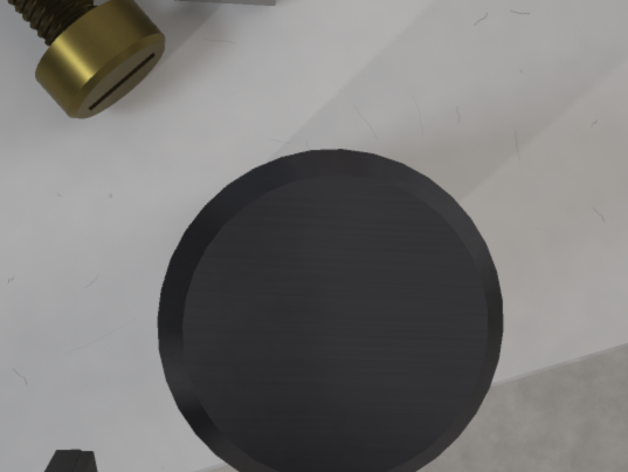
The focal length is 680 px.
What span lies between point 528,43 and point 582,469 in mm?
1180

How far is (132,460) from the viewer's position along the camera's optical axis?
9.03 inches

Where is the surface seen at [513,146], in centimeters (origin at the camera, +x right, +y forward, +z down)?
(7.0, 23.9, -3.1)

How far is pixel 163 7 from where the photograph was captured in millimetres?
223

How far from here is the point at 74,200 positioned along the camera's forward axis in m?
0.223

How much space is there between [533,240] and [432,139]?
51 millimetres

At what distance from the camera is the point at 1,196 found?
22.0cm

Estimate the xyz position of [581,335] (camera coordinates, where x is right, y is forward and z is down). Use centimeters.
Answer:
(9.6, 24.5, 3.6)

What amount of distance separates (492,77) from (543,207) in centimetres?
4.9

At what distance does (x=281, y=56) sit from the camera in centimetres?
22.8

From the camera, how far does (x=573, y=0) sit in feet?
0.783

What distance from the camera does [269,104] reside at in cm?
22.9

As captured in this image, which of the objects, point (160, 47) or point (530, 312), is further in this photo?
point (530, 312)

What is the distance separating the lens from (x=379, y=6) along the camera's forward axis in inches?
9.10

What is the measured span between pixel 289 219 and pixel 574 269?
6.95 inches

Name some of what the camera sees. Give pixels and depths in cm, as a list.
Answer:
- can [330, 322]: 9.8 cm

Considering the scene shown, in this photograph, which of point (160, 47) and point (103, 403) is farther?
point (103, 403)
